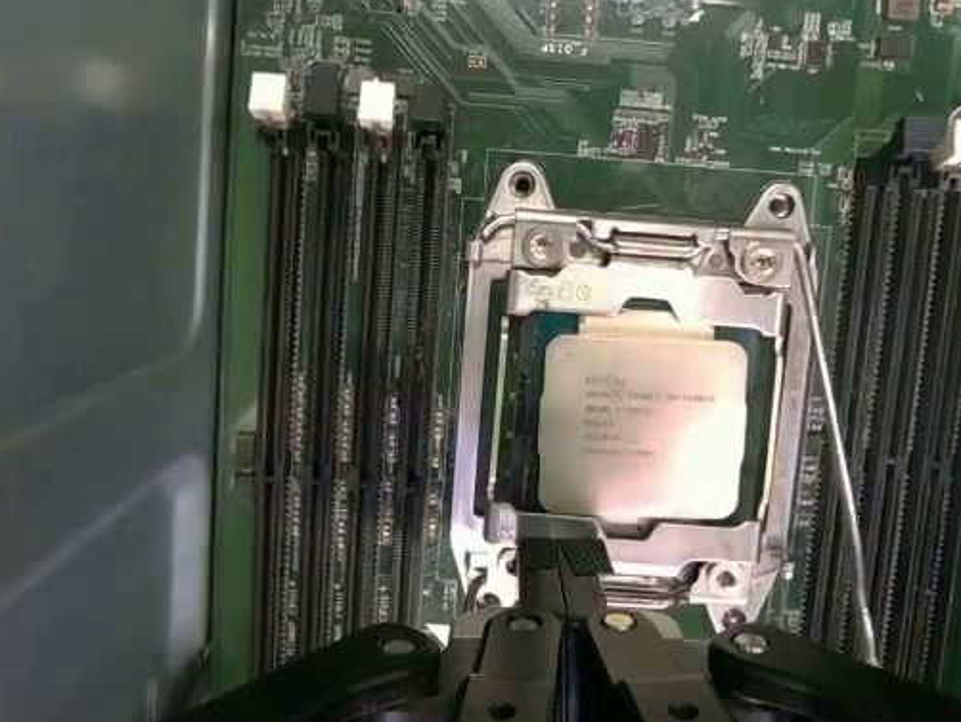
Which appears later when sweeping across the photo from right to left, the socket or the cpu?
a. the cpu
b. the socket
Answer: b.
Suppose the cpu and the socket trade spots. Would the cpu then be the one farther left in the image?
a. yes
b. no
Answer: a.
